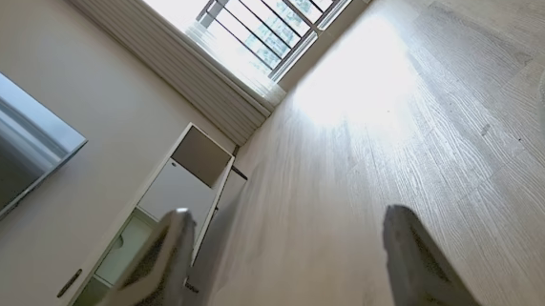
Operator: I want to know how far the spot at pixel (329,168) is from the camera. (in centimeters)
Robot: That's 184.5 centimeters.
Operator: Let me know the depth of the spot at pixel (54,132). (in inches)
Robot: The spot at pixel (54,132) sits about 95.1 inches away.
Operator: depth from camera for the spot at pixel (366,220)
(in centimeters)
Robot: Its depth is about 132.3 centimeters.
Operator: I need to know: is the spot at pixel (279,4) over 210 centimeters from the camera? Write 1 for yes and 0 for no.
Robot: 1
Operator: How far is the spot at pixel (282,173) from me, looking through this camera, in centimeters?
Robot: The spot at pixel (282,173) sits about 238.4 centimeters away.
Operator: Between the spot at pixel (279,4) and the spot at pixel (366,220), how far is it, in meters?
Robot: Estimated: 2.758 meters.
